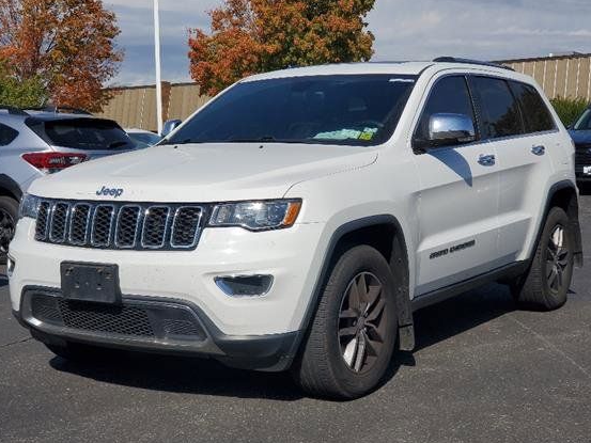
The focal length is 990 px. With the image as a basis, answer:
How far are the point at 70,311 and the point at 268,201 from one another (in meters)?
1.23

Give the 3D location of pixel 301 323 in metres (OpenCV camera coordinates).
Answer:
(0.03, 0.49, 4.71)

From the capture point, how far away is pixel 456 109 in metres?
6.37

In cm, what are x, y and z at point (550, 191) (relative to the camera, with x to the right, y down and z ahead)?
(186, -22, 721)

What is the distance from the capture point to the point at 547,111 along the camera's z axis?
302 inches

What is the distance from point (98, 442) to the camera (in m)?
4.56

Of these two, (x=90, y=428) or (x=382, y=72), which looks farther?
(x=382, y=72)

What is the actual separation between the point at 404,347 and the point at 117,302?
162cm

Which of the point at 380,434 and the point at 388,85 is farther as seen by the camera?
the point at 388,85

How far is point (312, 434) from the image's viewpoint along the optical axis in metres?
4.58

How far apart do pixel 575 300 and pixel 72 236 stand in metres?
4.48

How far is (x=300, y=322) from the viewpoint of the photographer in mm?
4710

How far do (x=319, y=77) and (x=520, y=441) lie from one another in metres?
2.85

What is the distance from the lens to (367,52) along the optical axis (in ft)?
113

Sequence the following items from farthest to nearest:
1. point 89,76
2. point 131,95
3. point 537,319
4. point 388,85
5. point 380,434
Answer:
point 131,95
point 89,76
point 537,319
point 388,85
point 380,434

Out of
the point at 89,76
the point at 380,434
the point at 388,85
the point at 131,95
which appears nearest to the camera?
the point at 380,434

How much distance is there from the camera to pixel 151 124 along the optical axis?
43.5 metres

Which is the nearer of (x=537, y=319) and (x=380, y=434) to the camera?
(x=380, y=434)

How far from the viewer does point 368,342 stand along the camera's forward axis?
5224 millimetres

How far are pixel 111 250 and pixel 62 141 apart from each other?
6.18 metres

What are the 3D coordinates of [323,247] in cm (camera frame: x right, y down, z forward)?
(13, 12, 475)

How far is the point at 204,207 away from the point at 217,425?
3.46ft

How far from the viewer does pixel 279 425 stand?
15.5ft
